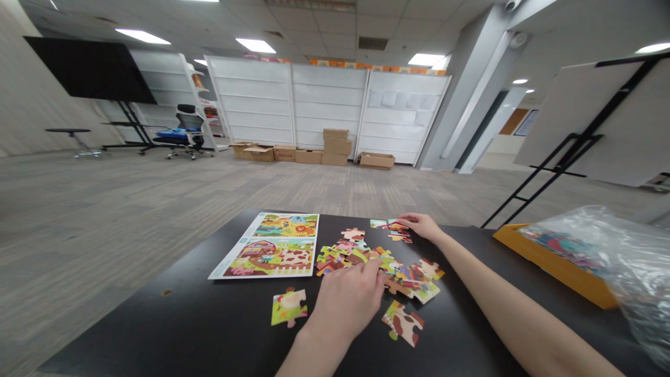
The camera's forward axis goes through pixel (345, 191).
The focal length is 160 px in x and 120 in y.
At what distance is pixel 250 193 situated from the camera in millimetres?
1726

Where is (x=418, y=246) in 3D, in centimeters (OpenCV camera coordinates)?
(19.4, 19.3, 43.0)

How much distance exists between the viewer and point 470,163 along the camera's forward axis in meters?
3.016

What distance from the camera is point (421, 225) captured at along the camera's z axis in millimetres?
427

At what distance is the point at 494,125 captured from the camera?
2.569 meters

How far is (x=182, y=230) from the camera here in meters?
1.152

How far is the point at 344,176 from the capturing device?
2.375 m

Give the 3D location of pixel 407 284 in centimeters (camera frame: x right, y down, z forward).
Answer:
(11.3, 22.6, 29.7)

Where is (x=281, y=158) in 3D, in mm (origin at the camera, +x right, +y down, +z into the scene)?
(-1134, -762, 2868)

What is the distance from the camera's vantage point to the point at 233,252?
1.146 ft

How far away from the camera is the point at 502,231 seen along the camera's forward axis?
18.02 inches

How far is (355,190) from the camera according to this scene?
6.401 ft

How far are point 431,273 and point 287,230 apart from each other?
358 millimetres
